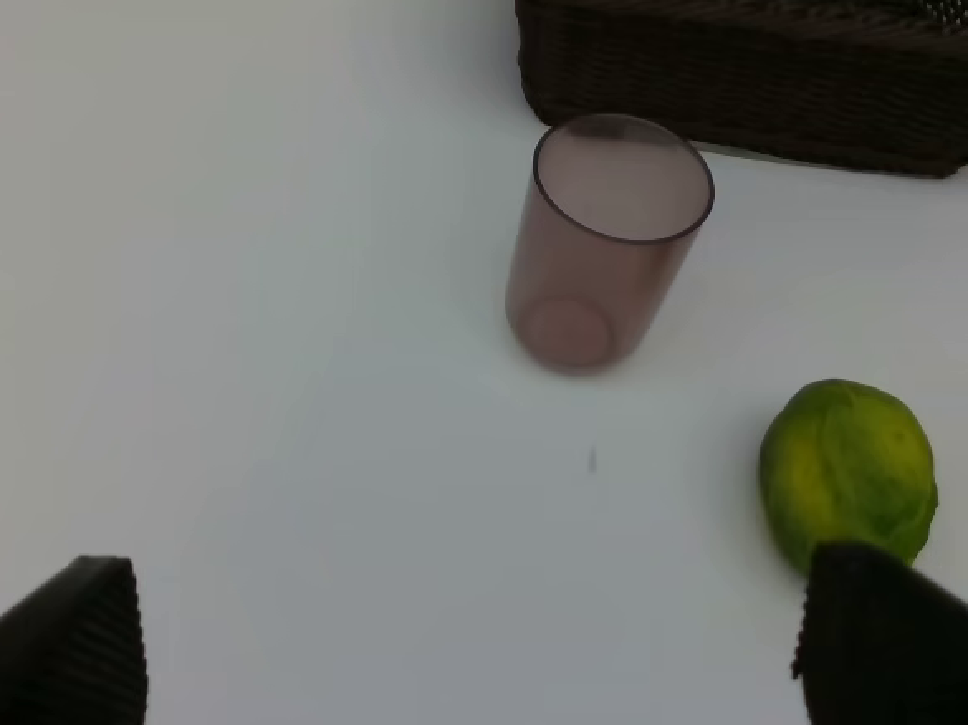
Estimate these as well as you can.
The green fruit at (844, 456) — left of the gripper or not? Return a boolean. false
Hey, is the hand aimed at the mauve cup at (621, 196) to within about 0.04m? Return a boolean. false
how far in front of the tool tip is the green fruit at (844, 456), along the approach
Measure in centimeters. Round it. 21cm ahead.
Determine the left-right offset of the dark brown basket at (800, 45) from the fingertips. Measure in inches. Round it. I'd say 6in right.
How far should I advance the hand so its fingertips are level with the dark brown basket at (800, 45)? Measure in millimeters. Approximately 371mm.
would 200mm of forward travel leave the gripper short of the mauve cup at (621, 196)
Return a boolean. true
